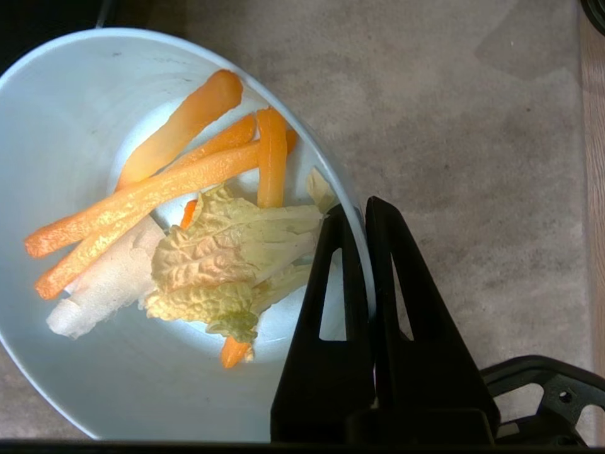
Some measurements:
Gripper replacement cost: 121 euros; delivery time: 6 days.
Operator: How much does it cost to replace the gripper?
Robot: 121 euros
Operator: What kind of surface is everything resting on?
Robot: It is a mottled grey-brown surface that looks like a countertop.
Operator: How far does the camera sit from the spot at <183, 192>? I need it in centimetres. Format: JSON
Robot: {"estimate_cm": 12.9}
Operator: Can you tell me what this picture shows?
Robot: A black gripper is at the rim of a pale blue bowl holding orange carrot-like sticks, a wilted-looking yellow-green leaf and a whitish piece.
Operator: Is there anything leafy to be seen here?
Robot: Yes, a yellow-green leaf.
